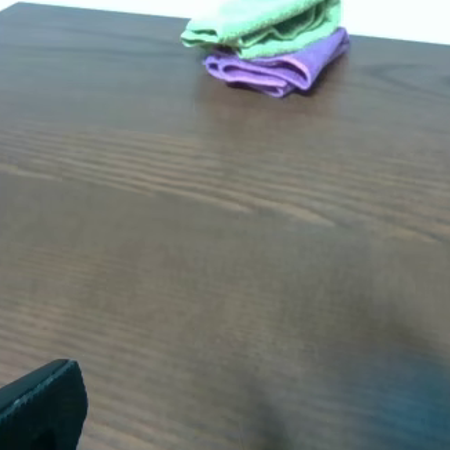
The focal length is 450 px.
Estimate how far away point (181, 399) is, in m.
0.234
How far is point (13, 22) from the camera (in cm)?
59.3
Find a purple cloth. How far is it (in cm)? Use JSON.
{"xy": [280, 73], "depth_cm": 43.8}
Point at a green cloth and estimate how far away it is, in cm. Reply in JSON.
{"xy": [285, 15], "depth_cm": 44.0}
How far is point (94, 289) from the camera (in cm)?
28.4
